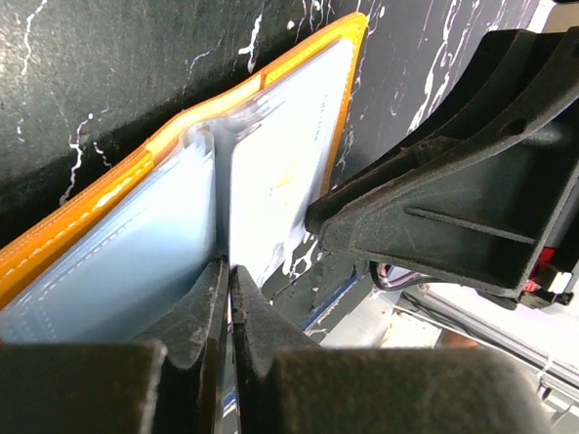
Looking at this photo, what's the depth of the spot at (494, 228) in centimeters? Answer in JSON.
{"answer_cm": 17}
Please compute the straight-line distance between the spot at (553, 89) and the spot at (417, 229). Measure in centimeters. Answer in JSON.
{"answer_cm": 7}
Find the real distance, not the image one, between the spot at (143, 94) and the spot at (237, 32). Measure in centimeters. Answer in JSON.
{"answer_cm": 4}
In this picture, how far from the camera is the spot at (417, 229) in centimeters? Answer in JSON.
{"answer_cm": 18}
